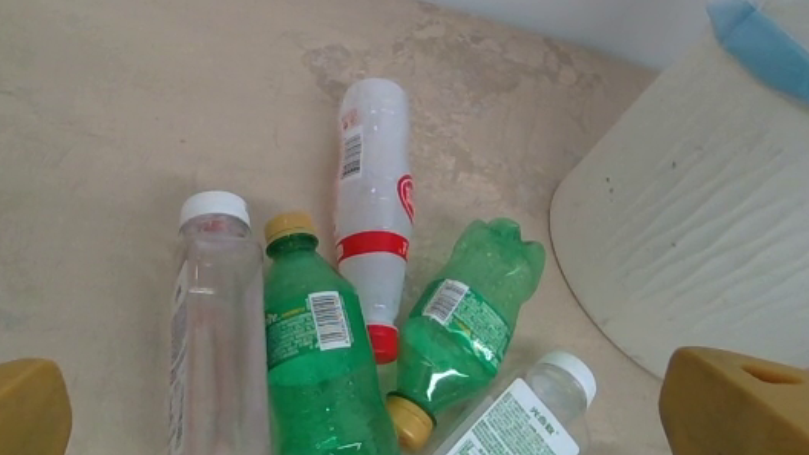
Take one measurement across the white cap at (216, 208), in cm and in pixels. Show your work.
True size: about 3.7 cm
Endpoints: (181, 210), (247, 208)
Size in pixels = sqrt((247 - 181)^2 + (210 - 208)^2) = 66 px
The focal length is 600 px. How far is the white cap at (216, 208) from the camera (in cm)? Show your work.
Distance = focal length * true size / size in pixels = 600 * 3.7 / 66 = 33.6 cm
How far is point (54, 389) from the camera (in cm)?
9.2
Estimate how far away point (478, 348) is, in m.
0.350
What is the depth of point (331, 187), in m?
0.451
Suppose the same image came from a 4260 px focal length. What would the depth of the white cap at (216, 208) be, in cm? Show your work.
Distance = focal length * true size / size in pixels = 4260 * 3.7 / 66 = 238.8 cm
